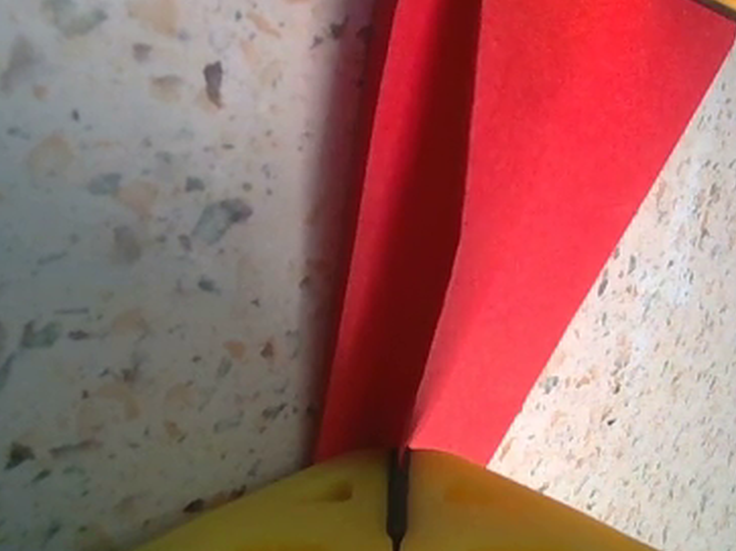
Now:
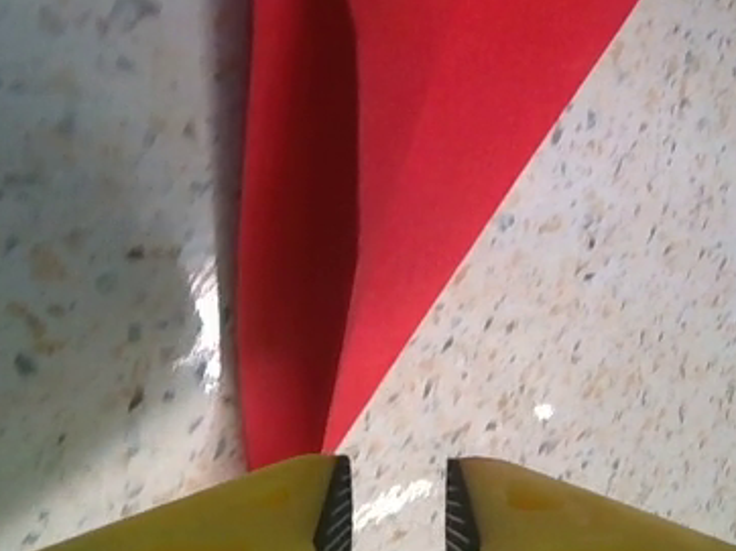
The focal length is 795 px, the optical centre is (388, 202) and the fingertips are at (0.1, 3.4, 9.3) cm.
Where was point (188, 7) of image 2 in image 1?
[282, 205]
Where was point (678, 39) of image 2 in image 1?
[707, 172]
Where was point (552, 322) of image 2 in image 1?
[576, 475]
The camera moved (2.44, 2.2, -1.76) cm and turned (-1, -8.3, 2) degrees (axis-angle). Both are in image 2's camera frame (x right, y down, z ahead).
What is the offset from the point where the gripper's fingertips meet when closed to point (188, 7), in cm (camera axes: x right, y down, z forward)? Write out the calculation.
Match in image 1: (282, 205)
Lens distortion: small
Corrected for the turn = (282, 205) rotated by (1, 8.3, -2) degrees = (398, 193)
Disparity in x = 398 − 188 = 210 px
Pixels from centre = 398 − 388 = 10 px
Depth = (focal length × move right − pixels from centre × move ahead) / disparity = (795 × 2.44 − 10 × (-1.76)) / 210 = (1939.8 − (-17.6)) / 210 = 1957.4 / 210 = 9.3 cm
Right of the camera = (x − centre x) × depth / focal length = (188 − 388) × 9.3 / 795 = -2.3 cm
Down from the camera = (y − centre y) × depth / focal length = (7 − 202) × 9.3 / 795 = -2.3 cm
Offset = (right, down, depth) − fingertips = (-2.3, -2.3, 9.3) − (0.1, 3.4, 9.3) = (-2.4, -5.7, 0.0) cm
Between the fingers? no
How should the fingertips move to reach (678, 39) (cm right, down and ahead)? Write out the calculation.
Match in image 1: (707, 172)
Lens distortion: small
Corrected for the turn = (707, 172) rotated by (1, 8.3, -2) degrees = (849, 141)
Disparity in x = 849 − 678 = 171 px
Pixels from centre = 849 − 388 = 461 px
Depth = (focal length × move right − pixels from centre × move ahead) / disparity = (795 × 2.44 − 461 × (-1.76)) / 171 = (1939.8 − (-811.36)) / 171 = 2751.16 / 171 = 16.1 cm
Right of the camera = (x − centre x) × depth / focal length = (678 − 388) × 16.1 / 795 = 5.9 cm
Down from the camera = (y − centre y) × depth / focal length = (39 − 202) × 16.1 / 795 = -3.3 cm
Offset = (right, down, depth) − fingertips = (5.9, -3.3, 16.1) − (0.1, 3.4, 9.3) = (5.8, -6.7, 6.8) cm
Between the fingers? no
